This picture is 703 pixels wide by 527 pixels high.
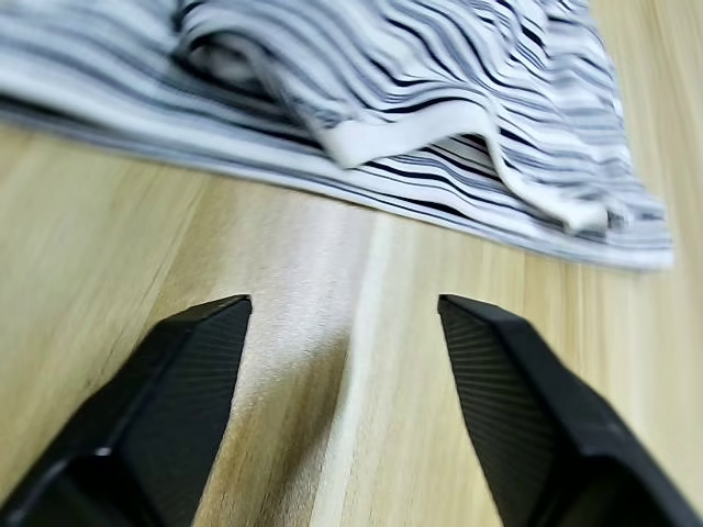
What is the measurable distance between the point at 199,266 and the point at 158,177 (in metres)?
0.04

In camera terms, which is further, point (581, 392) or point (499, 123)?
point (499, 123)

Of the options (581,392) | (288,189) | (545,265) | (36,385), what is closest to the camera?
(581,392)

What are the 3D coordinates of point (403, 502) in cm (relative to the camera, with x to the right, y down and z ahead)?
(1.9, 8.1, 12.3)

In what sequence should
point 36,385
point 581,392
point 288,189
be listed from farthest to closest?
1. point 288,189
2. point 36,385
3. point 581,392

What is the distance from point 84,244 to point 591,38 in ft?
1.20

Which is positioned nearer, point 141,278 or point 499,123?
point 141,278

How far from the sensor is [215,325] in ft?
0.25

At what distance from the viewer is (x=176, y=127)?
12.0 centimetres

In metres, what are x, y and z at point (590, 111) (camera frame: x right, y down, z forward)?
(0.170, -0.122, 0.237)

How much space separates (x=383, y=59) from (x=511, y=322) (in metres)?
0.14

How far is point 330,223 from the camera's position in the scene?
0.461ft

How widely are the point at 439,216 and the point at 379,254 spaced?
0.04 m

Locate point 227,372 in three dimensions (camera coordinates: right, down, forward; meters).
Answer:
(-0.032, 0.024, 0.086)

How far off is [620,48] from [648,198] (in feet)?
0.59

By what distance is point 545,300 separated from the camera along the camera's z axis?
18.3 centimetres

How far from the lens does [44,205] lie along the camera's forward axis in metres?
0.10

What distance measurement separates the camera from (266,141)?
0.13 metres

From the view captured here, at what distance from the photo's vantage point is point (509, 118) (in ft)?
0.64

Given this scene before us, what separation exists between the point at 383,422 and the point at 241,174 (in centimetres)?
11.1

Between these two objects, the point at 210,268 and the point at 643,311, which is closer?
the point at 210,268

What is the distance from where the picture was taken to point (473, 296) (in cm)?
15.6

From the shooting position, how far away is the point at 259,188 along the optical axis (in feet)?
0.43
